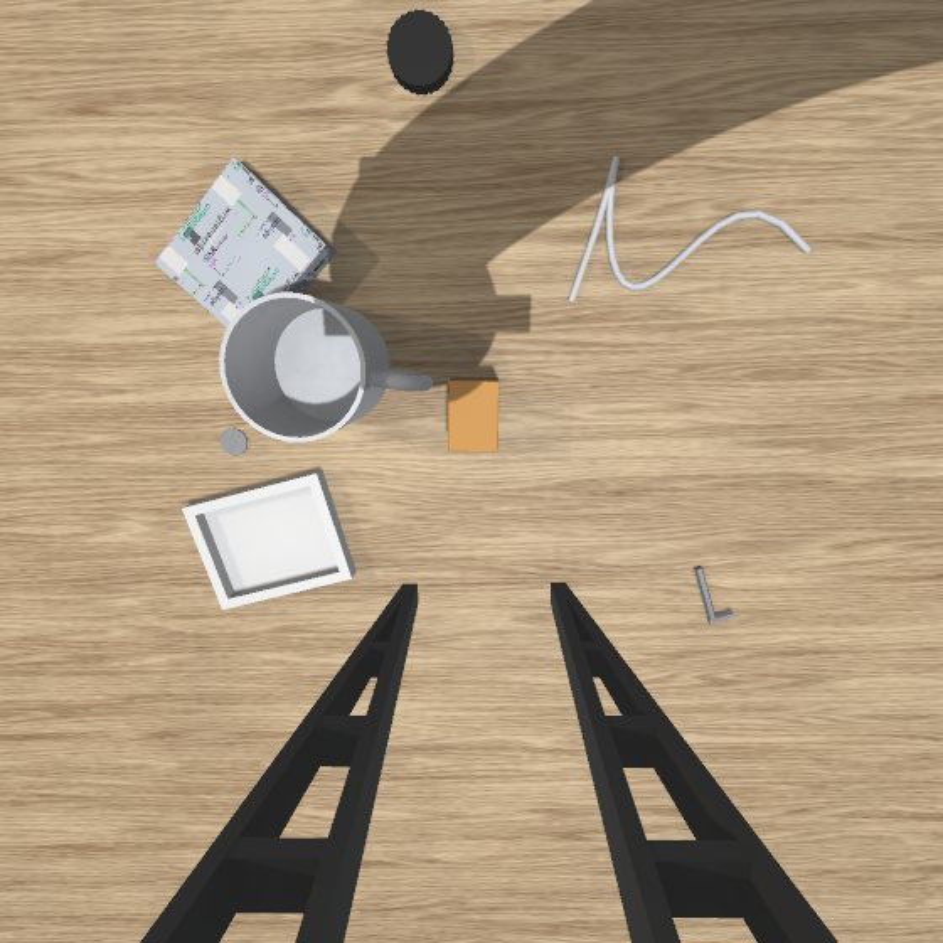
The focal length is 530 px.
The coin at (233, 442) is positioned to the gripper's left.
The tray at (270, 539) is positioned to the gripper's left.
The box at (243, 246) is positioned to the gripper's left.
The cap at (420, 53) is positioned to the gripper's left.
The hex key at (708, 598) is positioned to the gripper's right.
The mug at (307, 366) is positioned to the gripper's left.
